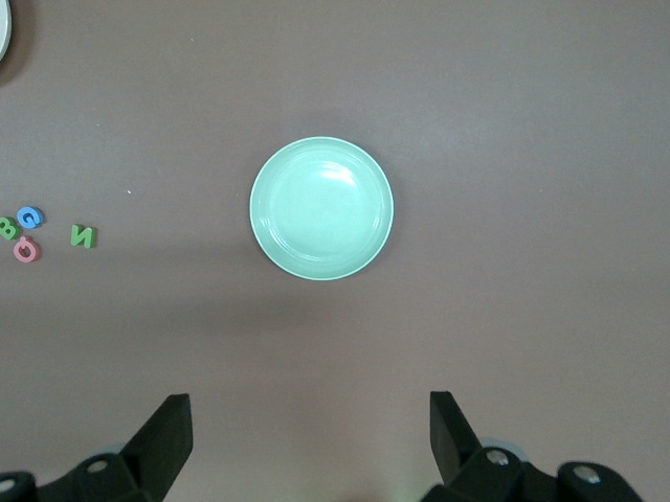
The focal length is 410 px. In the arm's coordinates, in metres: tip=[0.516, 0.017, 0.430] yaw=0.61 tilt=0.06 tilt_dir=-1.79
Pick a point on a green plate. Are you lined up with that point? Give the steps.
Green plate: at (321, 199)
Where the gripper would land: (340, 246)
Offset right in the image: about -0.027 m
Offset up in the image: about 0.069 m
Image right, in the arm's axes = (cos(yaw), sin(yaw)) = (cos(0.61), sin(0.61)) = (0.820, 0.573)
Image up, in the arm's axes = (-sin(yaw), cos(yaw)) = (-0.573, 0.820)
Move = offset right * image right + offset up * image up = -0.027 * (0.820, 0.573) + 0.069 * (-0.573, 0.820) = (-0.062, 0.041) m
Target = tip + move = (0.516, 0.017) + (-0.062, 0.041) = (0.454, 0.058) m
Length of the move = sqrt((-0.062)^2 + 0.041^2) = 0.074 m
Lined up (within 0.02 m)? 0.074 >= 0.02, so no
